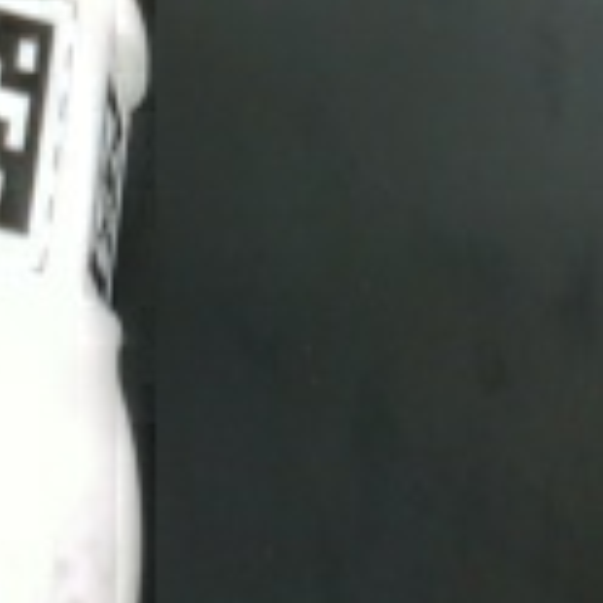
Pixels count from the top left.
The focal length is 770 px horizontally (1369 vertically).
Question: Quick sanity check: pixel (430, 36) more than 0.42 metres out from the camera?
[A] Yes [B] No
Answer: [B]

